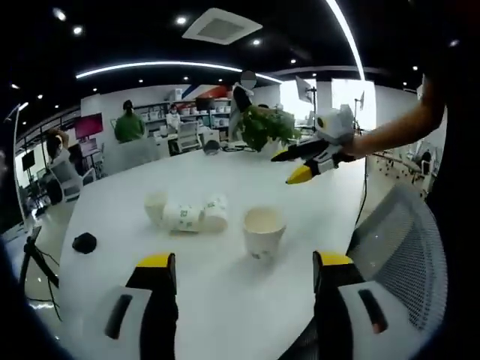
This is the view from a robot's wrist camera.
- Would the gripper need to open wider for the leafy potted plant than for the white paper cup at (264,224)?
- yes
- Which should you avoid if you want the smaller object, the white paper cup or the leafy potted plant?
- the leafy potted plant
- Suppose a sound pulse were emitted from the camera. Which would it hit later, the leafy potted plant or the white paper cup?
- the leafy potted plant
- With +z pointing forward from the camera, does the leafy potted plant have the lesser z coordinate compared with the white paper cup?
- no
